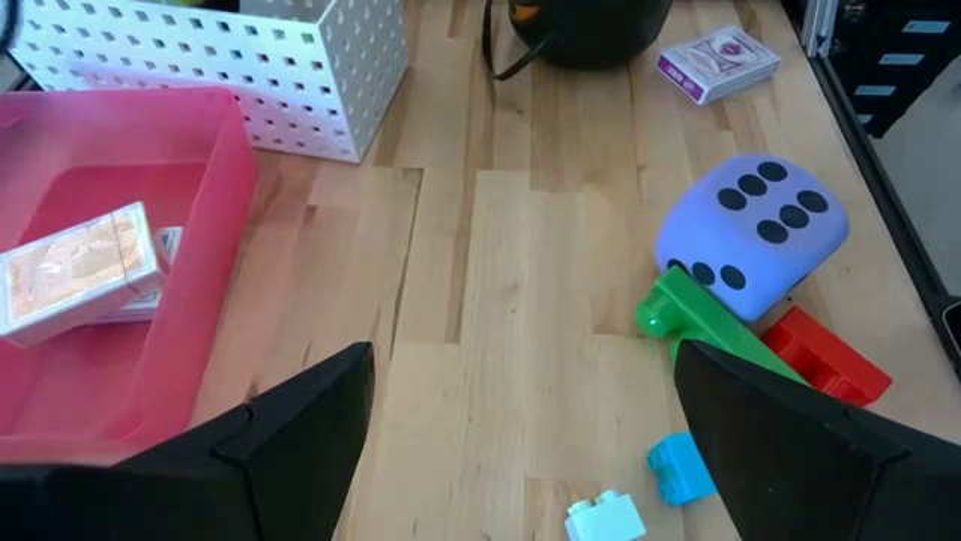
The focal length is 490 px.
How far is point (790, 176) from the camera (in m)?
0.291
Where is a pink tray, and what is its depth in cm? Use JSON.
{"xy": [108, 149], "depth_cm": 39.4}
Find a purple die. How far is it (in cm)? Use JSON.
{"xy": [756, 224], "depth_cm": 27.1}
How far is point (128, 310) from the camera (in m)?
0.313
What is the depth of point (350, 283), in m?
0.345
